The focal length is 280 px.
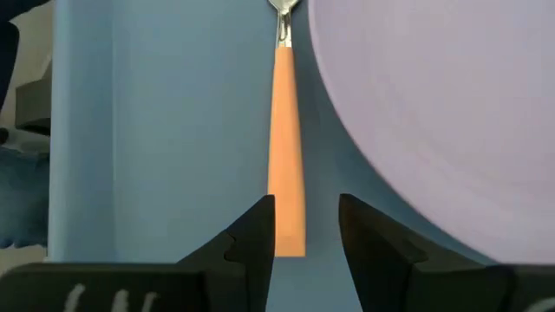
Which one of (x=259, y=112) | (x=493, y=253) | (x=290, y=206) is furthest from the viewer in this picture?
(x=259, y=112)

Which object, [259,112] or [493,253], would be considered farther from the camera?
[259,112]

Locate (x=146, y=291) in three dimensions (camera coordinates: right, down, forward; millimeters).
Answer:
(-17, 17, 36)

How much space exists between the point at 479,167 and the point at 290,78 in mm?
106

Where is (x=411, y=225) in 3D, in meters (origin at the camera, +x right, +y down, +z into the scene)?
(0.069, 0.035, 0.145)

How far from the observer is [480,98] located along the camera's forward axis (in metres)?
0.148

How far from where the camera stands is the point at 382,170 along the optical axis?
11.7 cm

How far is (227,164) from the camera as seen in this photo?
0.158 metres

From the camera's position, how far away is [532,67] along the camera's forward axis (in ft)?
0.491

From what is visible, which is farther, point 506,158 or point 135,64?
point 135,64

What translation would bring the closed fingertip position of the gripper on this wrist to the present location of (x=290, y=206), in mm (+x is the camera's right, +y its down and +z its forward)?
(-5, 6, 30)

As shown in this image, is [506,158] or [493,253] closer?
[493,253]

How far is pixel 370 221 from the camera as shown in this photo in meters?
0.079

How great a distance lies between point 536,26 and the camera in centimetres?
15.4

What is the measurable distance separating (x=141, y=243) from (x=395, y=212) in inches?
5.42

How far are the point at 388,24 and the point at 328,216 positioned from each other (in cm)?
11.1

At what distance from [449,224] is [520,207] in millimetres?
47

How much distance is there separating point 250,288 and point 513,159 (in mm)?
149

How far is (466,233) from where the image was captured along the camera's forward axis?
0.366 ft

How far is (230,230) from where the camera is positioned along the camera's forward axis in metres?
0.074

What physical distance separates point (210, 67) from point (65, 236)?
0.118 meters

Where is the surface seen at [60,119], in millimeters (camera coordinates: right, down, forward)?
(-115, -20, 146)

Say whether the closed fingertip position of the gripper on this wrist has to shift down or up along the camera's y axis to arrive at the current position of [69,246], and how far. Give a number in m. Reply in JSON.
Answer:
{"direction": "down", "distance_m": 0.026}

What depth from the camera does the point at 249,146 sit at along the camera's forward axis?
159mm

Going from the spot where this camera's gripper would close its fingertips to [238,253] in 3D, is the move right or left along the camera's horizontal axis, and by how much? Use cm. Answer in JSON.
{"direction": "left", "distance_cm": 1.9}

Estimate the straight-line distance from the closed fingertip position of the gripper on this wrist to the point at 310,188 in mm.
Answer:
44

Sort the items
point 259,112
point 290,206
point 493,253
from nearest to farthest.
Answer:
1. point 493,253
2. point 290,206
3. point 259,112
